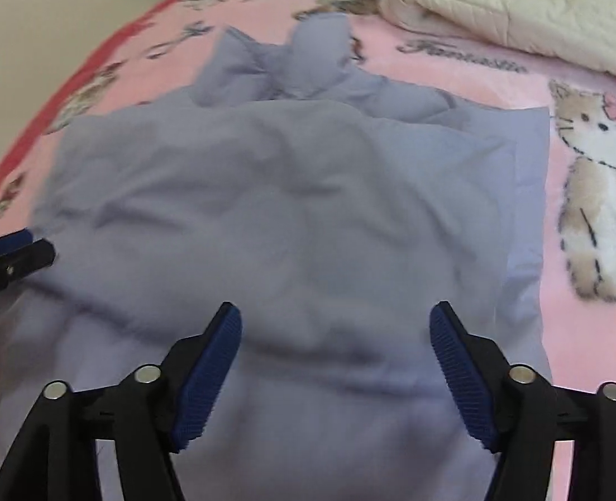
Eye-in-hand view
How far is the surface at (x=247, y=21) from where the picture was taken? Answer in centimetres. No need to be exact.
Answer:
roughly 54 centimetres
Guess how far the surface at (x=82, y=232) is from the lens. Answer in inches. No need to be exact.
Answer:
roughly 8 inches
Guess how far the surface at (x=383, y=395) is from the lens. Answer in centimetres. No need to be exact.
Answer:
roughly 15 centimetres
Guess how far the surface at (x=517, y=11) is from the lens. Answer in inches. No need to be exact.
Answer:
roughly 10 inches
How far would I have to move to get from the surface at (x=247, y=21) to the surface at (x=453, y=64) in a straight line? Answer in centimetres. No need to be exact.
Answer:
roughly 42 centimetres
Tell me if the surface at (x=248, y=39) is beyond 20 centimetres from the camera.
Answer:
yes
